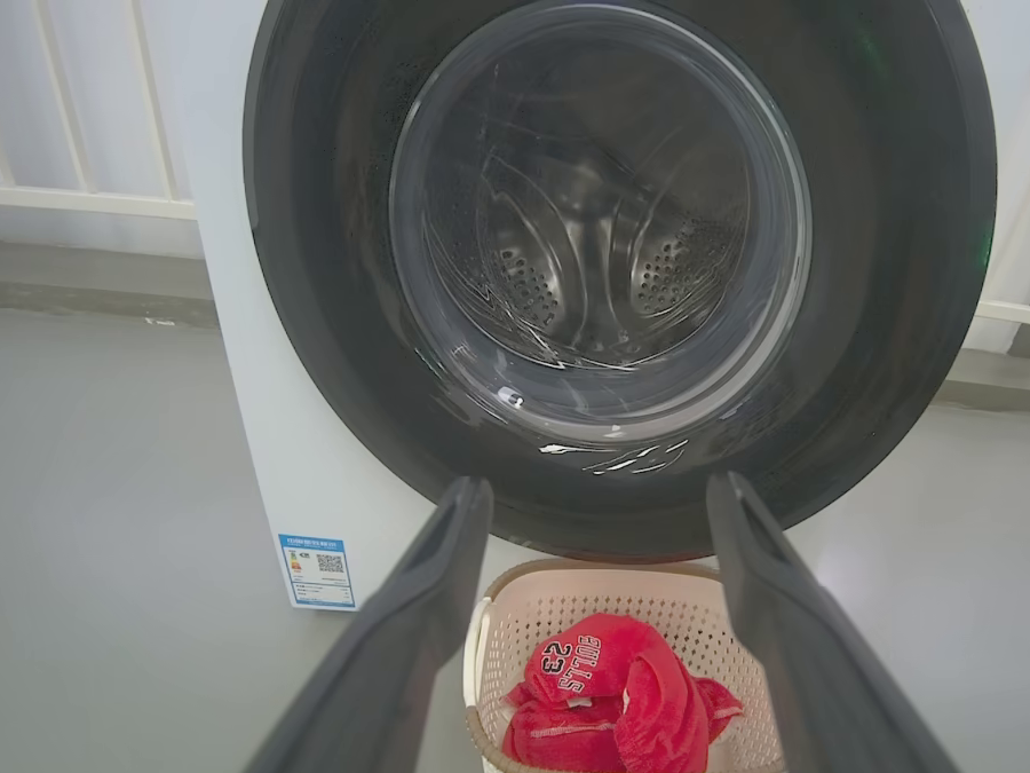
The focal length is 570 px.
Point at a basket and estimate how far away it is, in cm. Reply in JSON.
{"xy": [549, 593], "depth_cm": 59.5}
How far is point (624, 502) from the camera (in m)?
0.492
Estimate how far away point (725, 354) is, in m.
0.483
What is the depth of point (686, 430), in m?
0.488
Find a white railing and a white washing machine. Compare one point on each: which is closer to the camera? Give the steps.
White railing: pixel (0, 192), depth ≈ 117.2 cm
White washing machine: pixel (591, 173), depth ≈ 45.0 cm
Comparison: 45.0 < 117.2
Answer: white washing machine
